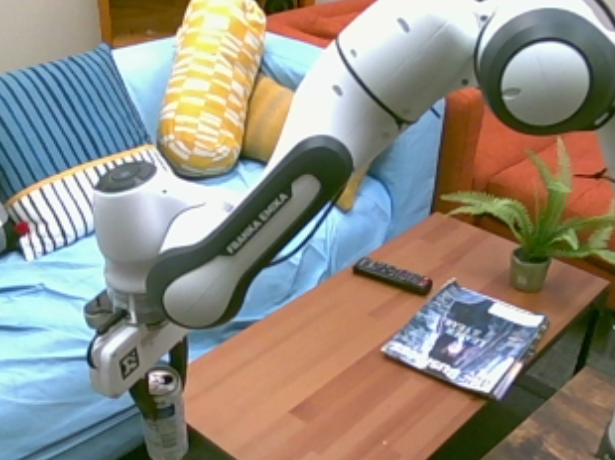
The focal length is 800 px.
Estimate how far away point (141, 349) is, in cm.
95.4
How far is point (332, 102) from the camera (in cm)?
73.6
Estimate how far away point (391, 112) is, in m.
0.740
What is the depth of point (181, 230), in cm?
83.0
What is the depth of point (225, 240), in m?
0.770
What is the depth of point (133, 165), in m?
0.868
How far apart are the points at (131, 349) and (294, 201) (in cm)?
31.0
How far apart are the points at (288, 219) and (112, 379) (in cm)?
31.1
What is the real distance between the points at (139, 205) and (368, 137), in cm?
25.5
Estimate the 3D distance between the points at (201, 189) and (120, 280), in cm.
13.9
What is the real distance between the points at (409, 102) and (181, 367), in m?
0.497
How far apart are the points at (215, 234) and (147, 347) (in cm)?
24.3
